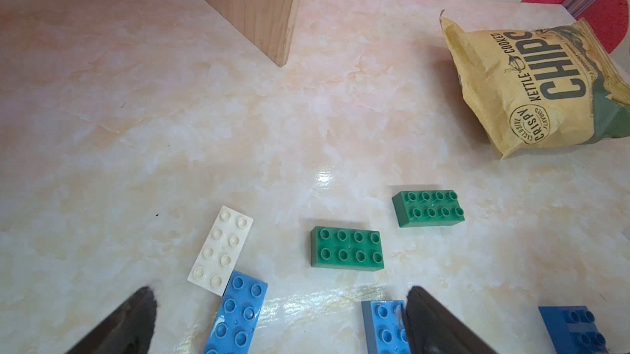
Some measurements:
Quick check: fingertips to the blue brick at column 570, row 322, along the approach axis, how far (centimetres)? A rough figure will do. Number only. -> 8
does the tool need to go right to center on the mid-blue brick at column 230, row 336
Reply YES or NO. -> NO
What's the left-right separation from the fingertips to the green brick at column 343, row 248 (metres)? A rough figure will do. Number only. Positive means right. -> 0.06
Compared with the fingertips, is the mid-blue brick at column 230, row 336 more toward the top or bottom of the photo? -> bottom
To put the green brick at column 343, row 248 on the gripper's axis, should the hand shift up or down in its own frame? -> down
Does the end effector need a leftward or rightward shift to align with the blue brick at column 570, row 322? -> right
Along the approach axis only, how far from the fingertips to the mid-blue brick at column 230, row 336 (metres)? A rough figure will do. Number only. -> 0.05
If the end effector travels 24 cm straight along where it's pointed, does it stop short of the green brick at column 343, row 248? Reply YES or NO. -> NO
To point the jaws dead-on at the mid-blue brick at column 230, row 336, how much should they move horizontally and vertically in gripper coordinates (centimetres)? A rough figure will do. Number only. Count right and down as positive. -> -4, 12
